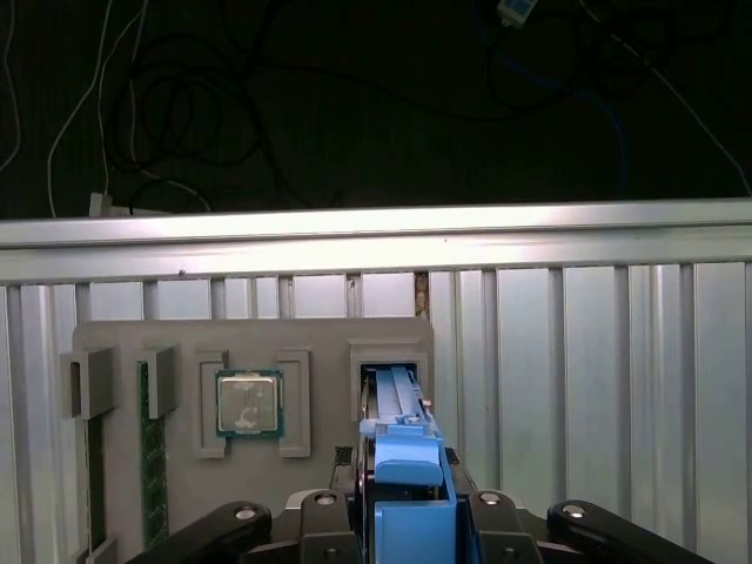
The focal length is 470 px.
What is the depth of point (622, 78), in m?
1.078
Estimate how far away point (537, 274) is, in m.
0.272
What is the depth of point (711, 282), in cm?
27.4
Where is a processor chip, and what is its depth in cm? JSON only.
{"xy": [249, 405], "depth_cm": 25.0}
